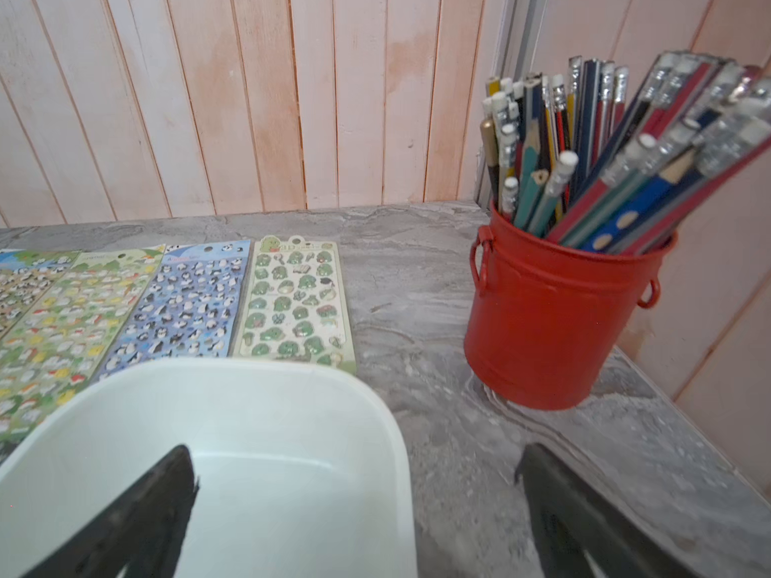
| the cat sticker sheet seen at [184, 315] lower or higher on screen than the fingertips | higher |
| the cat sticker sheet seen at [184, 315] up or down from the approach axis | down |
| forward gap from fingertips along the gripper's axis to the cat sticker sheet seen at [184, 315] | 20cm |
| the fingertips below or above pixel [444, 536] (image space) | above |
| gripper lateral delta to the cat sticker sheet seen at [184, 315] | left by 16cm |
